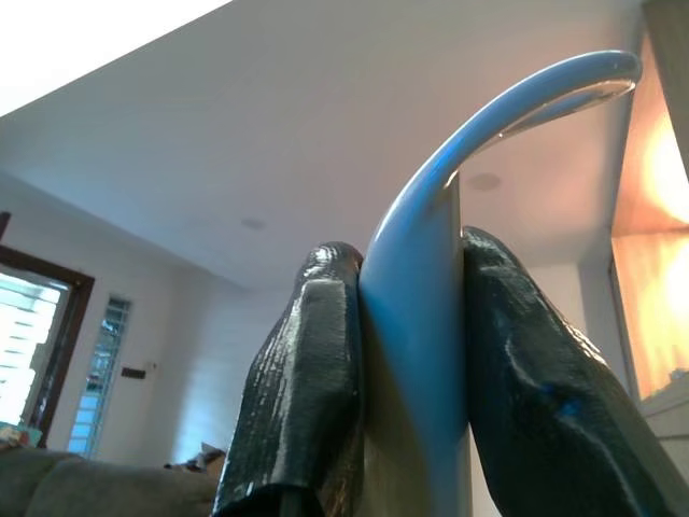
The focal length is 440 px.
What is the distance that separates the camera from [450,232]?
7.9cm

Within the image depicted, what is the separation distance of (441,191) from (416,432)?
4.2cm

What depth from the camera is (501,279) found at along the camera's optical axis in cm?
7.1

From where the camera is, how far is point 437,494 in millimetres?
72

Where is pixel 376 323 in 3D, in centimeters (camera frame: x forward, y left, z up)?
(7.2, -0.5, -1.2)

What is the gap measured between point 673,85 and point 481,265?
1.054 m

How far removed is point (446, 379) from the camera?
0.073m

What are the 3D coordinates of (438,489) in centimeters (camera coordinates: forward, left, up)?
(7.2, -1.6, -4.0)

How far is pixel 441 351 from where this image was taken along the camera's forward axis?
0.072m

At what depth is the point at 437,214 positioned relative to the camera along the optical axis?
0.260ft

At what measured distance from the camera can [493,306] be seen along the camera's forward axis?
6.7cm

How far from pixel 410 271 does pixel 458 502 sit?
0.132 ft

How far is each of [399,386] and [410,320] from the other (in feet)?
0.038

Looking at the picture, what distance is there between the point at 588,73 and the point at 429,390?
5.7 cm

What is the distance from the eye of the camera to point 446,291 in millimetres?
72

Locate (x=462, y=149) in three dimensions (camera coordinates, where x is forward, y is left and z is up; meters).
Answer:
(0.078, -0.021, 0.018)

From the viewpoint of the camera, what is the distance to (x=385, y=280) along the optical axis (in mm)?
73

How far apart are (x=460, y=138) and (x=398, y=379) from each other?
44mm
